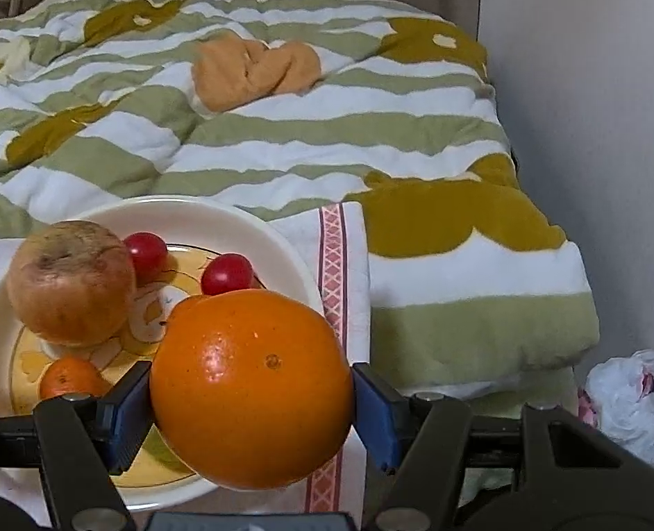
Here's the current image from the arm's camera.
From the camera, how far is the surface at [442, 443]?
approximately 0.083 m
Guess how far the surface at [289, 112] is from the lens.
approximately 0.772 m
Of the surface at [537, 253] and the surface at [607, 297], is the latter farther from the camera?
yes
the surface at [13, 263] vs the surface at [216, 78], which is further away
the surface at [216, 78]
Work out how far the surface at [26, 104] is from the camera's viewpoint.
approximately 0.759 m
